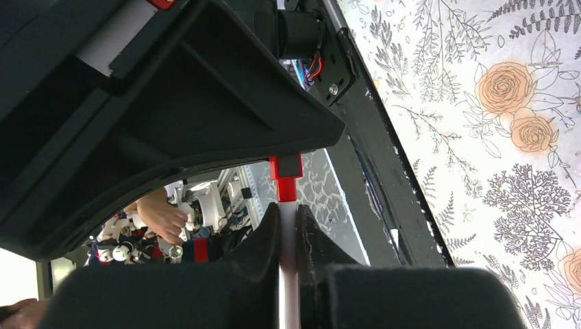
**Find the depth of pixel (x=442, y=114). Report lengths in millimeters. Reply in plain English.**
The distance between the lens and pixel (x=442, y=114) is 279 mm.

**Please tell me the depth of pixel (x=33, y=33) as seen from the camera. Report lengths in millimeters. Reply in plain English.**
Pixel (x=33, y=33) sits 72 mm from the camera.

**Depth of pixel (x=562, y=202) from the viewer? Report lengths in millimeters. Reply in plain English.**
Looking through the camera, pixel (x=562, y=202) is about 211 mm away.

**distance from camera to pixel (x=249, y=295)? Report lengths in millimeters. Reply in plain English.**
The camera sees pixel (x=249, y=295) at a depth of 43 mm.

